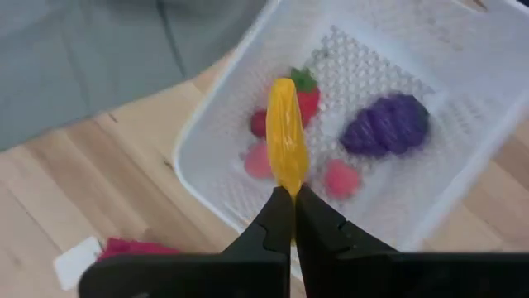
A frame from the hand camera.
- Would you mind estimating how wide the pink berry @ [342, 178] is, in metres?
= 0.027
